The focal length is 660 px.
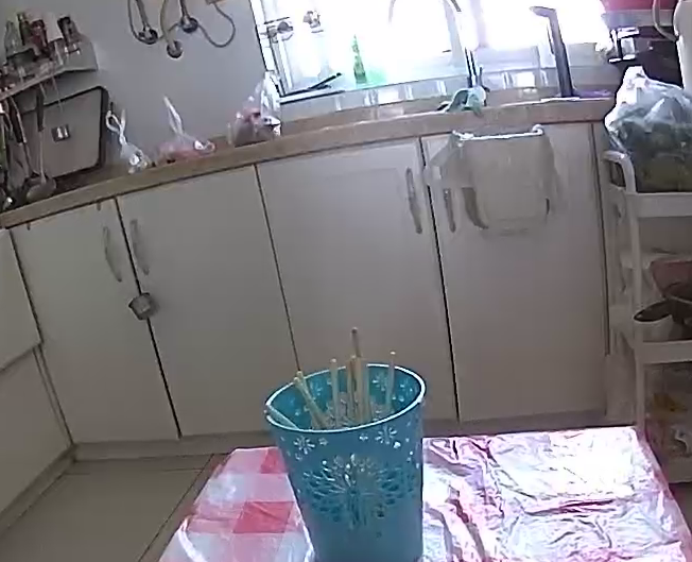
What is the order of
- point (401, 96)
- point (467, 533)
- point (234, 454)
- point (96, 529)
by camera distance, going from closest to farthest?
1. point (467, 533)
2. point (234, 454)
3. point (96, 529)
4. point (401, 96)

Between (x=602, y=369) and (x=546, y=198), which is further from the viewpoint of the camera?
(x=602, y=369)

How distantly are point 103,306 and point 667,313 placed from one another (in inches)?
51.91

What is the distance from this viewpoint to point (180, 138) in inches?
68.14

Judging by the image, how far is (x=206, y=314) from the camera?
5.181 feet

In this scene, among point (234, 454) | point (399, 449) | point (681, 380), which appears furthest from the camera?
point (681, 380)

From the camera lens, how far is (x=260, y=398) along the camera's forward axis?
5.326 feet

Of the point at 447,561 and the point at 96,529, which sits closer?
the point at 447,561

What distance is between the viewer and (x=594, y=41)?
1800 mm

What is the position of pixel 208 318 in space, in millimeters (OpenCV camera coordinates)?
(-336, 88, 1583)

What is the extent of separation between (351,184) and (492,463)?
872 mm

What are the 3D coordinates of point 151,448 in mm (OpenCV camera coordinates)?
(-545, 460, 1726)

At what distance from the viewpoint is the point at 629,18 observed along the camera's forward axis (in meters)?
1.443

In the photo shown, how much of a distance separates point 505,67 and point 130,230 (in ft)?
3.851

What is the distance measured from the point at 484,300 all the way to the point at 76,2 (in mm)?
1614

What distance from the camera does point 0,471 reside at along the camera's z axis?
1.454m

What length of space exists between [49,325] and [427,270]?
1016 millimetres

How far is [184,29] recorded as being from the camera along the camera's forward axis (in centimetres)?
192.2

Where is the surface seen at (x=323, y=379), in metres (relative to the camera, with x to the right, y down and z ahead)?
(-0.021, 0.090, 0.596)

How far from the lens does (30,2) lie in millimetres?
1936

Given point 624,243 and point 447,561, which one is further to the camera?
point 624,243

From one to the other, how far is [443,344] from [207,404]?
0.630m

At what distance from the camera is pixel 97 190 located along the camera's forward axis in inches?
60.56
